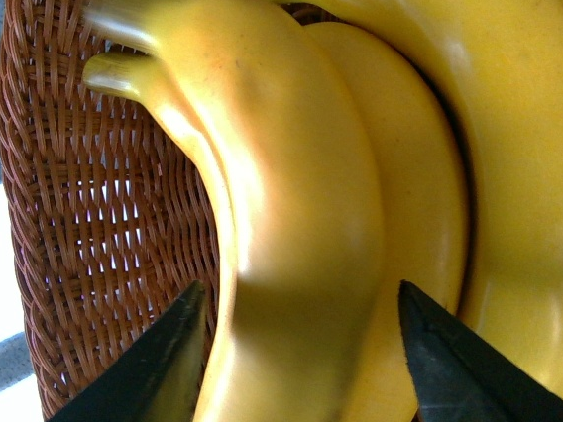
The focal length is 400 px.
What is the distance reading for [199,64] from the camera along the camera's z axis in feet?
0.315

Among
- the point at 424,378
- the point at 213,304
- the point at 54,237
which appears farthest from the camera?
the point at 213,304

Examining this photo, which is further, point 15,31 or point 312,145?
point 15,31

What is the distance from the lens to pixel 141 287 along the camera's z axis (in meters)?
0.188

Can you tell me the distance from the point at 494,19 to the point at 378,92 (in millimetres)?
32

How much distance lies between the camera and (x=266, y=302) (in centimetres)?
9.3

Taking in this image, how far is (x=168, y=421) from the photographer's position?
2.94 inches

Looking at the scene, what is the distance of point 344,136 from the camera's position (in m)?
0.092

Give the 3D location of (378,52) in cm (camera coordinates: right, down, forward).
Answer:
(2.8, -4.7, 11.6)

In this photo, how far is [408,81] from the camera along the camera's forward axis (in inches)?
4.46

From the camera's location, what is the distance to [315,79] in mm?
92

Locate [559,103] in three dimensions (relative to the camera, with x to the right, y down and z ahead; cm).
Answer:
(6.7, -2.6, 9.6)

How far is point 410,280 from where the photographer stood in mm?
112

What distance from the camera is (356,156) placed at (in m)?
0.093

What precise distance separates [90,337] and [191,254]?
0.057 metres

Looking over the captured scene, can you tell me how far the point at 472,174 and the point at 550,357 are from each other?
5.0cm

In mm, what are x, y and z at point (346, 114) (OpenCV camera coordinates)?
(15, -23, 94)

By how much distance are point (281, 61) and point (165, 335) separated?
0.065 m

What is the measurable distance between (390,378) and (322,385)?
0.026 m

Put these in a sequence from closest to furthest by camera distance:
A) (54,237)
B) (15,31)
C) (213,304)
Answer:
1. (15,31)
2. (54,237)
3. (213,304)

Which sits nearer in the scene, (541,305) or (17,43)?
(541,305)

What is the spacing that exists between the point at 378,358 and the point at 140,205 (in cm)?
13.1

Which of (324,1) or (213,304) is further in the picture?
(213,304)
